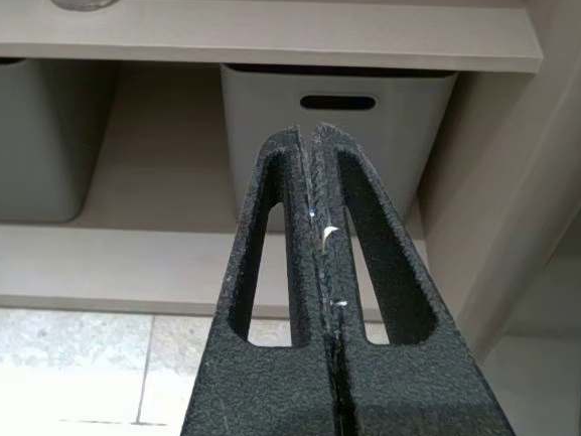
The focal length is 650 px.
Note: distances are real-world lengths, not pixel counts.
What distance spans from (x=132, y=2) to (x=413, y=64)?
0.249m

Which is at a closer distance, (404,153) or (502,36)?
(502,36)

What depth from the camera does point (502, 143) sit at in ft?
2.067

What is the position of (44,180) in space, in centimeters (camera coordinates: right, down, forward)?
(-31.6, -4.8, 82.3)

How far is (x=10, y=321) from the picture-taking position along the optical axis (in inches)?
33.70

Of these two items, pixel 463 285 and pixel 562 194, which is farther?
pixel 463 285

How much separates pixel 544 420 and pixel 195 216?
0.542 m

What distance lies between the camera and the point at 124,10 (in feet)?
1.804

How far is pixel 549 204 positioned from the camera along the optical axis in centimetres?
60.8

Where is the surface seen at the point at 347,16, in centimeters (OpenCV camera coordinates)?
(4.8, -17.5, 56.0)

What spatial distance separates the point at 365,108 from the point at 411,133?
2.73 inches

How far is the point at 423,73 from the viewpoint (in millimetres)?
678

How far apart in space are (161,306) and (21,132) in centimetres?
28.7

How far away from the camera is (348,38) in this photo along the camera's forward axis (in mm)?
541

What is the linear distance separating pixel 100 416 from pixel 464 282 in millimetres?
455

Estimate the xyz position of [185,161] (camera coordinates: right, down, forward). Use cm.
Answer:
(-16.1, -8.7, 98.8)

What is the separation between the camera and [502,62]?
544mm

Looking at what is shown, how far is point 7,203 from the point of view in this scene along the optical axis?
0.859 metres

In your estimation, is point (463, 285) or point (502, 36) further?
point (463, 285)

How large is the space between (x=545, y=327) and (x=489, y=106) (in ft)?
0.758

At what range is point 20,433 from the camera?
77.2 cm

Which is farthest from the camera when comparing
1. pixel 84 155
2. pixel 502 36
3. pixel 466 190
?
pixel 84 155

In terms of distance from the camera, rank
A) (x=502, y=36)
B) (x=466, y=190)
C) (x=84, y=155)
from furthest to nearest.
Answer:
(x=84, y=155) > (x=466, y=190) > (x=502, y=36)
